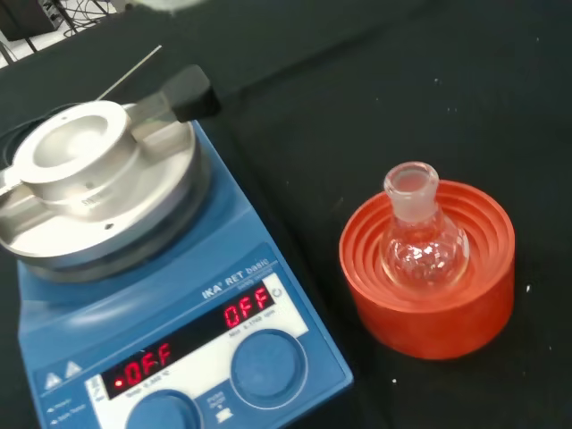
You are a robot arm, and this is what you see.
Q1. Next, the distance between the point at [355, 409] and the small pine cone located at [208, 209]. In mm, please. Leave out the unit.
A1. not in view

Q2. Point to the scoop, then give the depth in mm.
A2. scoop not found

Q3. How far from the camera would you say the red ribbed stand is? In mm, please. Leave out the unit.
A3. 284

